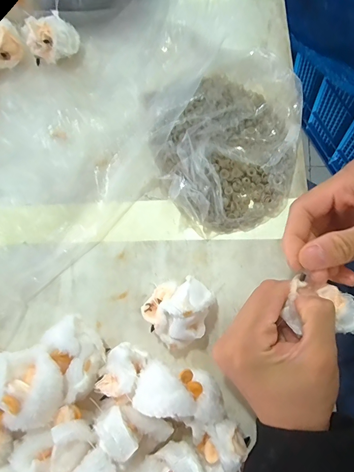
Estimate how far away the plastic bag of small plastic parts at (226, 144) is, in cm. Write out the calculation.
Edge pixels: (226, 51), (226, 233)
Actual size ≈ 18.7 cm
Apparent size = 233 - 51 = 182 px
Focal length ≈ 320 px
Depth = focal length × actual size / apparent size = 320 × 18.7 / 182 = 32.9 cm
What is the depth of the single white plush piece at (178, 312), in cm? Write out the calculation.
Edge pixels: (205, 285), (156, 335)
Actual size ≈ 6.0 cm
Apparent size = √((205 - 156)² + (335 - 285)²) = 70 px
Depth = focal length × actual size / apparent size = 320 × 6.0 / 70 = 27.4 cm
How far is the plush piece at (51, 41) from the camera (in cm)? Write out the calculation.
Edge pixels: (32, 16), (55, 64)
Actual size ≈ 6.2 cm
Apparent size = √((55 - 32)² + (64 - 16)²) = 53 px
Depth = focal length × actual size / apparent size = 320 × 6.2 / 53 = 37.4 cm
